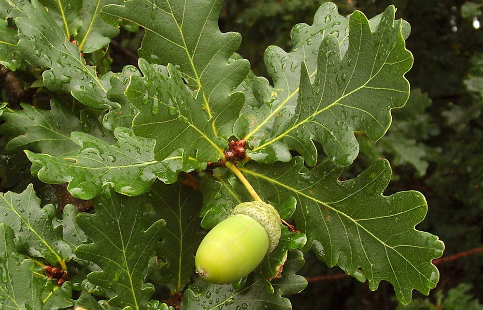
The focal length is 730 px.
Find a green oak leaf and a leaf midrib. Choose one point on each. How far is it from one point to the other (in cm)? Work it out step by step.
Green oak leaf: at (357, 222), depth: about 21.6 cm
Leaf midrib: at (335, 210), depth: about 21.8 cm
Gap across the image: about 0.7 cm
Depth gap = 21.8 - 21.6 = 0.2 cm
Straight-line distance = sqrt(gap across the image^2 + depth gap^2) = sqrt(0.7^2 + 0.2^2) = 0.7 cm
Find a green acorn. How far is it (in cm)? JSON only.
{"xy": [238, 243], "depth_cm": 19.7}
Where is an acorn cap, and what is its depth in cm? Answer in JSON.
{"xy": [262, 218], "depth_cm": 20.4}
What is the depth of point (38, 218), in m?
0.22
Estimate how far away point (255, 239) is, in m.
0.20
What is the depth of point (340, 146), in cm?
21.2
